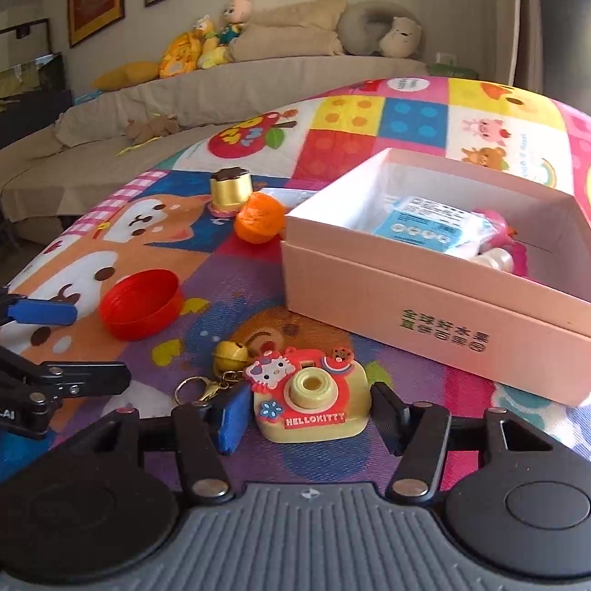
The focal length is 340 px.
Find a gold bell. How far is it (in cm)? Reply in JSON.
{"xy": [229, 355], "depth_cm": 18.6}
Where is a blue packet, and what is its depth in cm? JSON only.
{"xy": [431, 220], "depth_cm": 21.8}
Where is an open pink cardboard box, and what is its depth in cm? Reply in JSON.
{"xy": [451, 318], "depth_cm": 16.1}
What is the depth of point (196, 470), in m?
0.060
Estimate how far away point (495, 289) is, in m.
0.141
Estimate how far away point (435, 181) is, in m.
0.299
